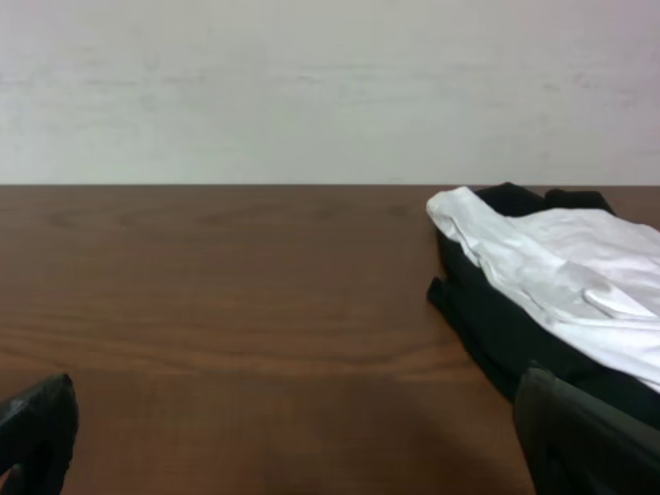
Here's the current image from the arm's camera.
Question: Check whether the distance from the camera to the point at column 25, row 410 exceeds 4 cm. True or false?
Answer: true

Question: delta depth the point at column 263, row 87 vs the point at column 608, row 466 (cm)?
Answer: 47.5 cm

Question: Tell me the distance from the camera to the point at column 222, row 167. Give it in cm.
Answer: 59.7 cm

